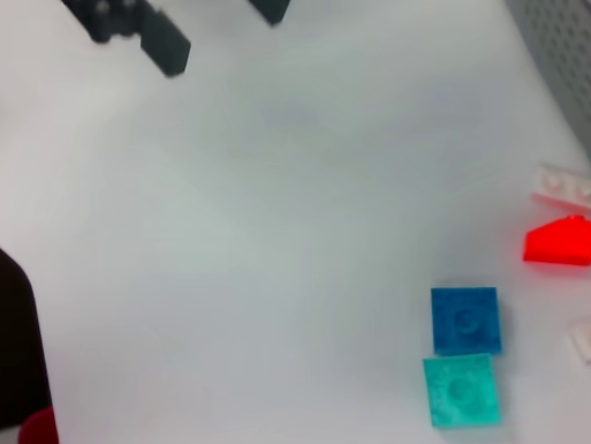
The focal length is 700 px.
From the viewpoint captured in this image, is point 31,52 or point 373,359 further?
point 31,52

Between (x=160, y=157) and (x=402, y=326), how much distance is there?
0.178 metres

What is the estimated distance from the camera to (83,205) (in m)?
0.424

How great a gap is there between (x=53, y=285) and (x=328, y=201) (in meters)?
0.168

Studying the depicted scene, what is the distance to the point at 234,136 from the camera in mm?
423

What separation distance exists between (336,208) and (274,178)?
4.2cm

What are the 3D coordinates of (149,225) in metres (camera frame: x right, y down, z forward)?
(-0.087, 0.002, 0.413)

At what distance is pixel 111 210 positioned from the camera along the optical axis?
42.0 cm

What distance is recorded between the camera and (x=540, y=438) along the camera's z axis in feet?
1.103

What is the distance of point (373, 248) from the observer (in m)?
0.383

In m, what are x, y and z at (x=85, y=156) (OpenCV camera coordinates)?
(-0.131, -0.041, 0.436)

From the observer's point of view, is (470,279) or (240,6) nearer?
(470,279)

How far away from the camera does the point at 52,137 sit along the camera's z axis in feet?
1.459

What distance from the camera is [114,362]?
0.388 metres

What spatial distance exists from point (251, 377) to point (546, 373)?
0.486 feet

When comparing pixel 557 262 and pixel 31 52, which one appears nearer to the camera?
pixel 557 262

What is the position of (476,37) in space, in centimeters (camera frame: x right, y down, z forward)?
(10.8, -11.0, 41.8)

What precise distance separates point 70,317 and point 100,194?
76 mm

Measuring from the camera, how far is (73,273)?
411mm

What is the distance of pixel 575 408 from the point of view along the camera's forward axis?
0.338 meters
